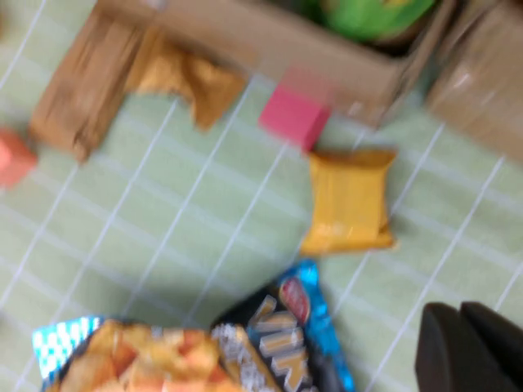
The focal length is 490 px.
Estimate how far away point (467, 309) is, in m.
0.109
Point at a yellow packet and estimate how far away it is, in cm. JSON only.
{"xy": [349, 200], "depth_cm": 34.4}
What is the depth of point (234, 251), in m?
0.393
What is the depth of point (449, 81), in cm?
27.0
